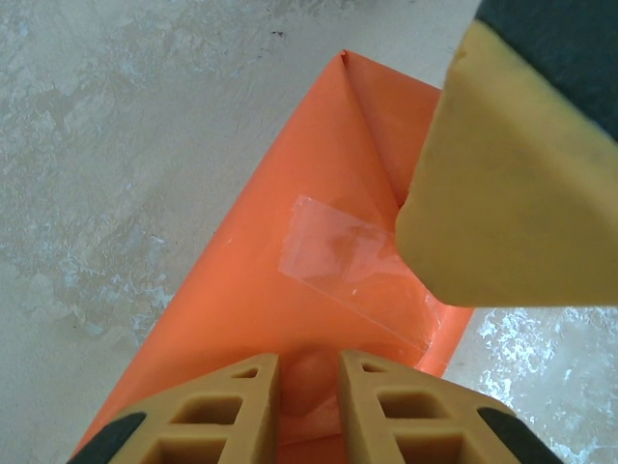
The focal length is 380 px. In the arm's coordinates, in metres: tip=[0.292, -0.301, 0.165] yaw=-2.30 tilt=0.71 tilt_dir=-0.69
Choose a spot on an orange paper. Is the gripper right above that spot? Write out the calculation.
Orange paper: at (301, 277)
Where the gripper would land: (308, 366)
Error right in the image ≈ -0.002 m
Error up in the image ≈ 0.021 m
Image right, in the arm's axes = (cos(yaw), sin(yaw)) = (cos(-2.30), sin(-2.30)) = (-0.666, -0.746)
Image up, in the arm's axes = (-sin(yaw), cos(yaw)) = (0.746, -0.666)
Move = error right × image right + error up × image up = -0.002 × (-0.666, -0.746) + 0.021 × (0.746, -0.666) = (0.017, -0.012) m
New position = tip + move = (0.292, -0.301) + (0.017, -0.012) = (0.309, -0.313) m
Length of the move = √(0.017² + (-0.012)²) = 0.021 m
Lined up (within 0.02 m)? 0.021 ≥ 0.02, so no
